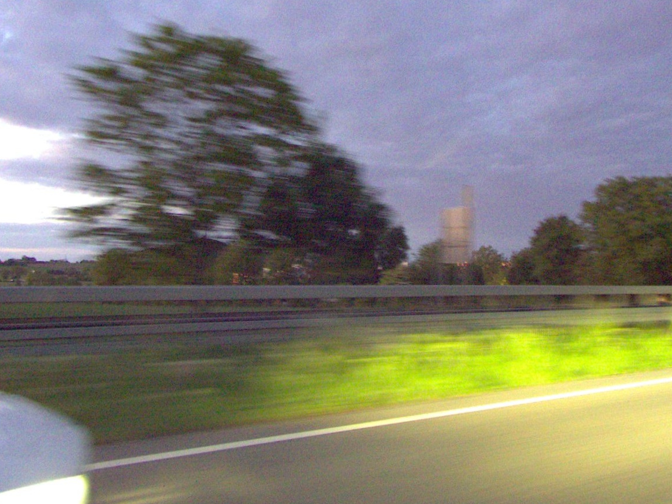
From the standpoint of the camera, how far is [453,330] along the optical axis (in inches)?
375

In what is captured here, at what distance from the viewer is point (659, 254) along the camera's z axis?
46.8 meters

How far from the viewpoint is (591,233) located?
51.1 meters

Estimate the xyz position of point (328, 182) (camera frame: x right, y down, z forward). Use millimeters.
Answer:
(-322, -2615, 22816)

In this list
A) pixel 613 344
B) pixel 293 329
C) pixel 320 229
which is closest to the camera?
pixel 293 329

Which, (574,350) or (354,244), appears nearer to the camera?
(574,350)

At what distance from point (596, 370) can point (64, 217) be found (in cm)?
1808

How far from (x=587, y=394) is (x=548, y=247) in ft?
170

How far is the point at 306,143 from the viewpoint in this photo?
21.3 m

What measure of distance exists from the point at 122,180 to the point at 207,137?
3789 millimetres

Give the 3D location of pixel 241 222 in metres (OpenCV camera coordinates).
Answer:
(-3.58, -1.07, 21.69)

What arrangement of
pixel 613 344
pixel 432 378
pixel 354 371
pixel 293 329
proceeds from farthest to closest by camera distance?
pixel 613 344 → pixel 293 329 → pixel 354 371 → pixel 432 378

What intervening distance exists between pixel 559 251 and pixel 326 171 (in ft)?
126

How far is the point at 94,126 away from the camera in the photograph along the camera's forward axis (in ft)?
62.6

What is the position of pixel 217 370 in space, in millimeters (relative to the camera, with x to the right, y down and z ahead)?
(-1460, 1380, 6943)

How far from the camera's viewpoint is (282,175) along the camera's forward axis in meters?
23.9

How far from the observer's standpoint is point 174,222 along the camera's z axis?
21006 mm

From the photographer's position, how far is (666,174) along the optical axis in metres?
50.2

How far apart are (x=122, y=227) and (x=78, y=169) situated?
7.88ft

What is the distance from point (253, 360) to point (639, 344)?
716 cm

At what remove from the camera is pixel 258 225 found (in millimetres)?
23053

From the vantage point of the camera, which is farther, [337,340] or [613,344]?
[613,344]

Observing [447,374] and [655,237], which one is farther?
[655,237]
